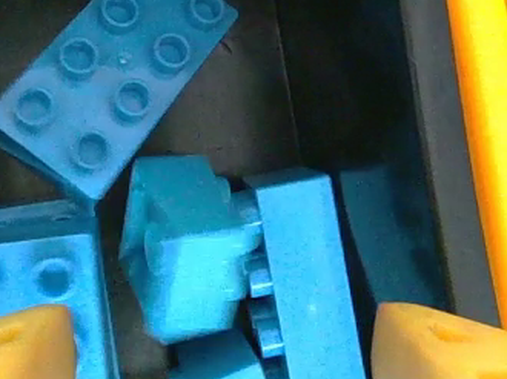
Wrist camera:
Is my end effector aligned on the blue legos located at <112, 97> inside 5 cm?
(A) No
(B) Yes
(B)
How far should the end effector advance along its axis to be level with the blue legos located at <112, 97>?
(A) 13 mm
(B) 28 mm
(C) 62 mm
(C)
